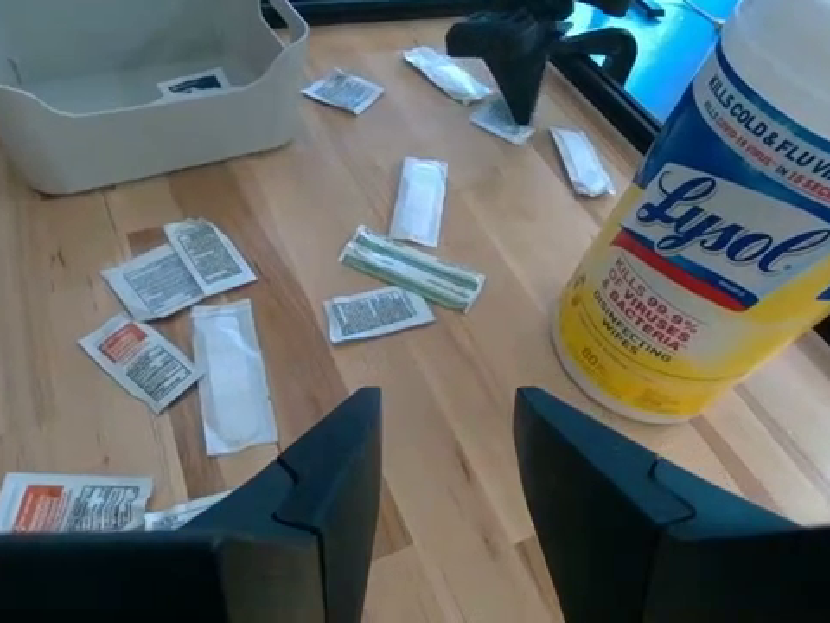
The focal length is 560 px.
- Estimate the sideways and vertical offset of the yellow label at x=713, y=225 from the gripper's line of sight. (in centimeters) No need to be exact.
- 11 cm right / 1 cm up
- In gripper-forward terms, how far away is the yellow label at x=713, y=225 from the tips, in centimeters? No need to be exact.
- About 12 cm
